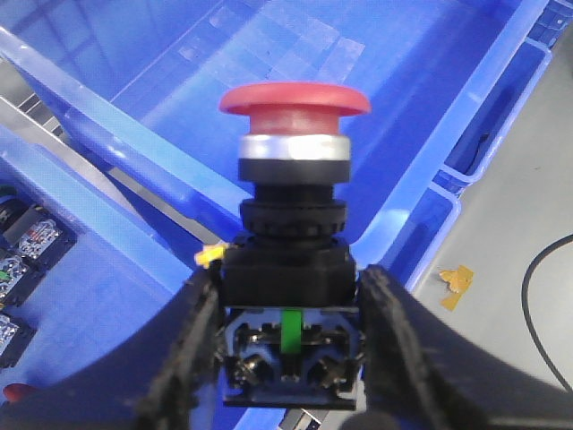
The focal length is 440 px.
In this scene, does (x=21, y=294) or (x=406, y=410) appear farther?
(x=21, y=294)

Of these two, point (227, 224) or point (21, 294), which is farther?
point (21, 294)

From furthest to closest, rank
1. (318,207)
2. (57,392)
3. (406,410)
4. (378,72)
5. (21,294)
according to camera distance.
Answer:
(378,72) > (21,294) > (318,207) > (406,410) > (57,392)

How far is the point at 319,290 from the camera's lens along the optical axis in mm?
106

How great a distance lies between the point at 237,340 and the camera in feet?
0.360

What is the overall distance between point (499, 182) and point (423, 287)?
380 millimetres

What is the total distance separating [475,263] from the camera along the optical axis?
1.141 meters

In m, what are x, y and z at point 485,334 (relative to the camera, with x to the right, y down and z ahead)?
(0.478, 0.336, 1.066)

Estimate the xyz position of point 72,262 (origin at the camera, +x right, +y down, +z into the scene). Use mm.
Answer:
(-189, 59, 389)

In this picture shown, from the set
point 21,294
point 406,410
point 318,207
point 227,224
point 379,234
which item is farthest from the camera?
point 21,294

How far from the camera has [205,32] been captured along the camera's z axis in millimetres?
500

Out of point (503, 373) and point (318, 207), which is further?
point (318, 207)

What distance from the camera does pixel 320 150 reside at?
10.0 centimetres

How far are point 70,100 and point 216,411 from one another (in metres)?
0.197

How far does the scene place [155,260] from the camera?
226 mm

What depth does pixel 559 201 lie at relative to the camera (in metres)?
1.204

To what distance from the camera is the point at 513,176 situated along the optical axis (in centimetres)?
123.9

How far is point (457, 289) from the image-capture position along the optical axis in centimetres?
111.1

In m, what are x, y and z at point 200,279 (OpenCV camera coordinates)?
(-0.021, 0.021, 0.108)

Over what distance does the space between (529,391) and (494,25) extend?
0.543 m

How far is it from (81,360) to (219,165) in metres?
0.205

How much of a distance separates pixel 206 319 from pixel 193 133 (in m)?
0.370

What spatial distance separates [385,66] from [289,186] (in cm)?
42.4
